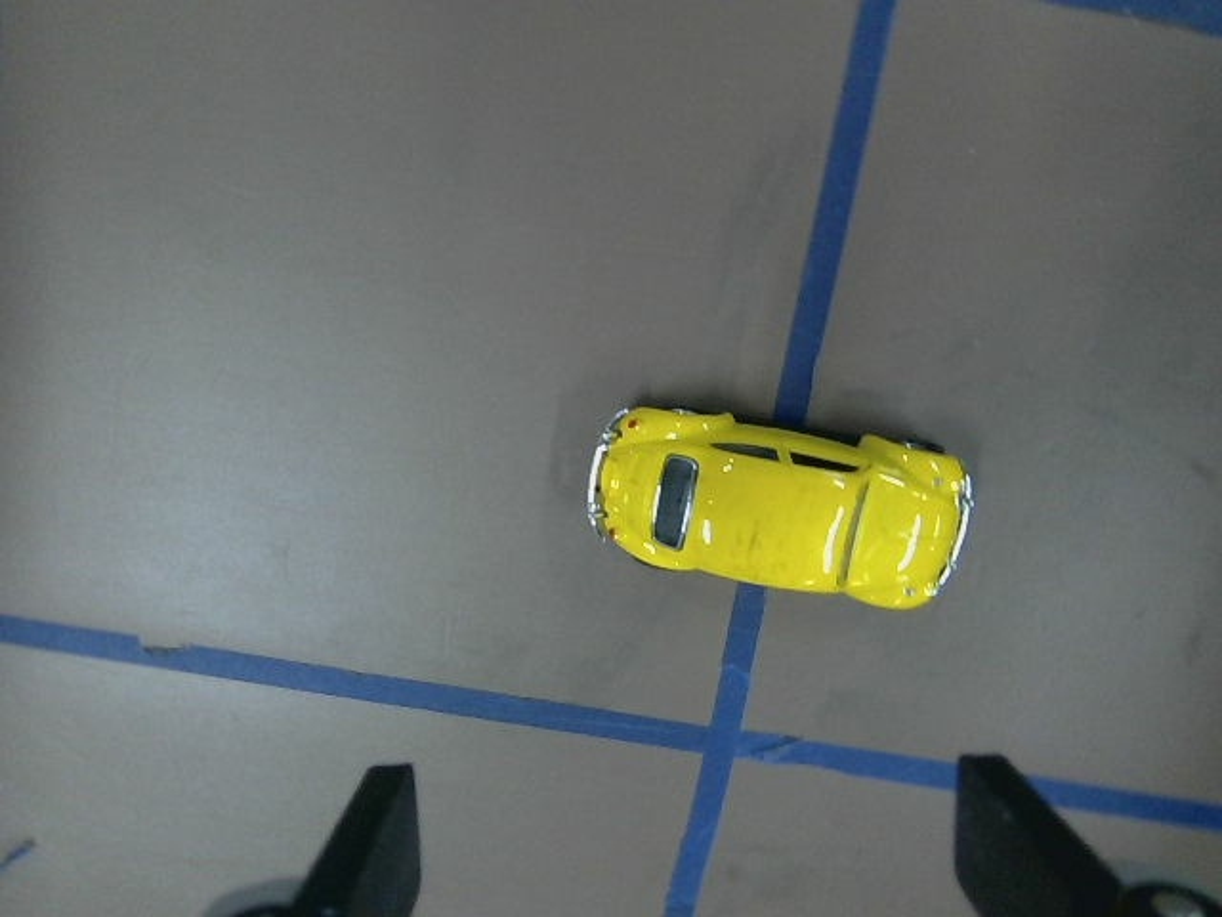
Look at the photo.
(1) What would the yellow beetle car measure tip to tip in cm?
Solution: 11.0
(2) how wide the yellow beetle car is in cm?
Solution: 4.3
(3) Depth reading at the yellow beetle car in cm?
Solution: 24.2
